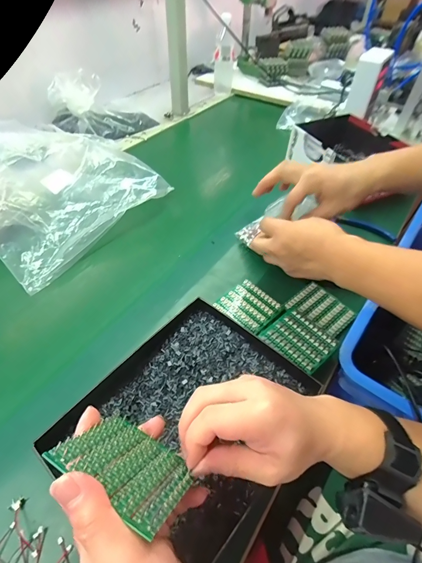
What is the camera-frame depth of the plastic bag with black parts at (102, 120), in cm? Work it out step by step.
Opposite edges: (55, 76), (132, 135)
Actual size across the view: about 27.4 cm
Size in pixels = sqrt((132 - 55)^2 + (135 - 76)^2) = 97 px
Focal length: about 310 px
Depth = focal length * actual size / size in pixels = 310 * 27.4 / 97 = 87.6 cm
